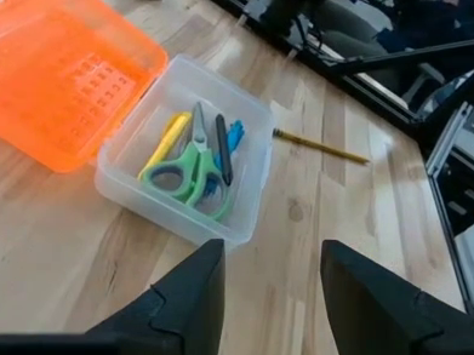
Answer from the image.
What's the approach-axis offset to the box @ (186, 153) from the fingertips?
25.0 cm.
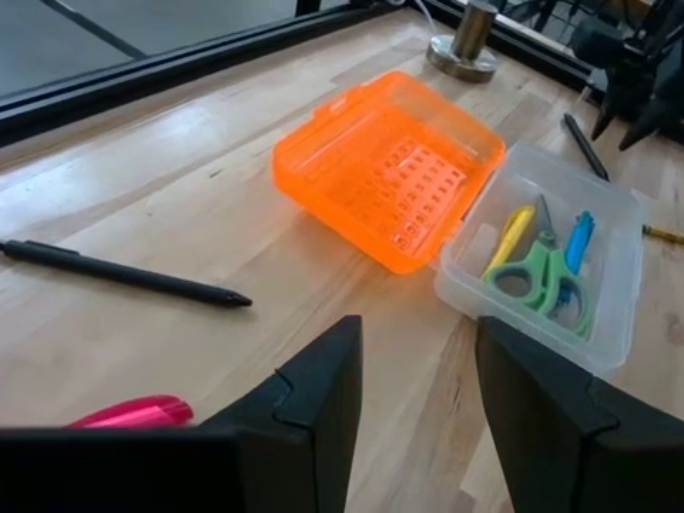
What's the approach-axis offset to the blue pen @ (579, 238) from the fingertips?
28.1 cm.
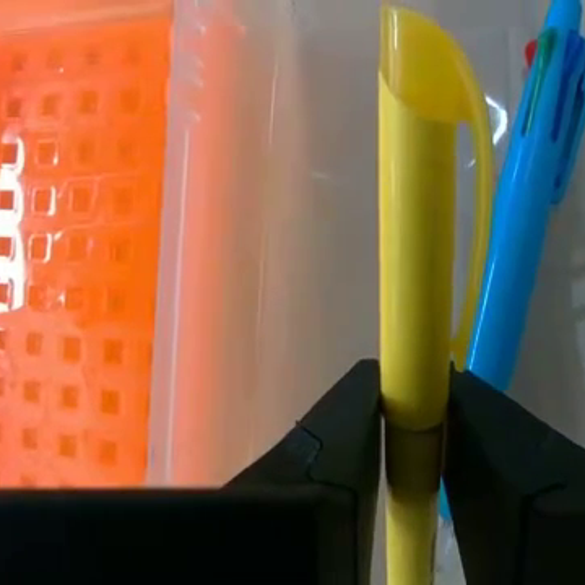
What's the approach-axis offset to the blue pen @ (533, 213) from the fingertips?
3.6 cm.
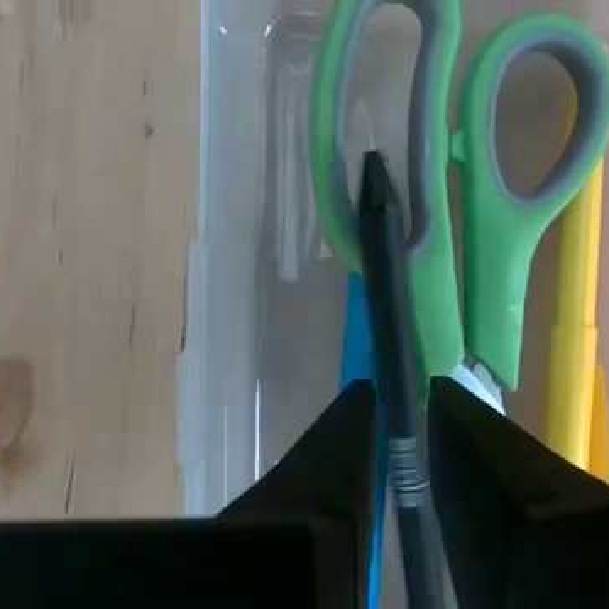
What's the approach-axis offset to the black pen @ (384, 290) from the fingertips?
1.1 cm.
